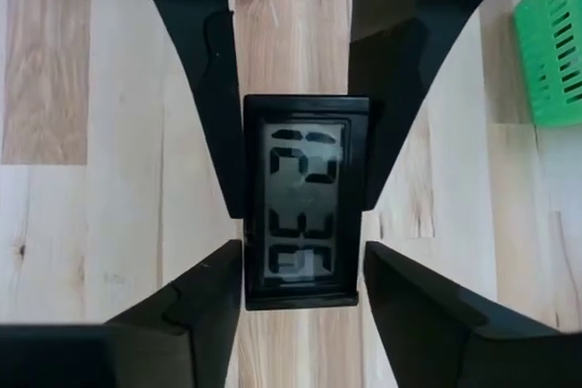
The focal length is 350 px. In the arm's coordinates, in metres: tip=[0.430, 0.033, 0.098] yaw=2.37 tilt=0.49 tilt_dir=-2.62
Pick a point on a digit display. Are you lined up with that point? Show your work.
Digit display: at (305, 199)
Going straight down, the gripper lands at: (305, 254)
Offset right in the picture: about -0.003 m
Offset up in the picture: about 0.016 m
Picture right, in the arm's axes = (cos(yaw), sin(yaw)) = (cos(2.37), sin(2.37)) = (-0.717, 0.697)
Picture up, in the arm's axes = (-sin(yaw), cos(yaw)) = (-0.697, -0.717)
Move = offset right * picture right + offset up * picture up = -0.003 * (-0.717, 0.697) + 0.016 * (-0.697, -0.717) = (-0.009, -0.014) m
Goal = tip + move = (0.430, 0.033) + (-0.009, -0.014) = (0.421, 0.019) m
Length of the move = sqrt((-0.009)^2 + (-0.014)^2) = 0.017 m
Lined up (within 0.02 m)? 0.017 < 0.02, so yes
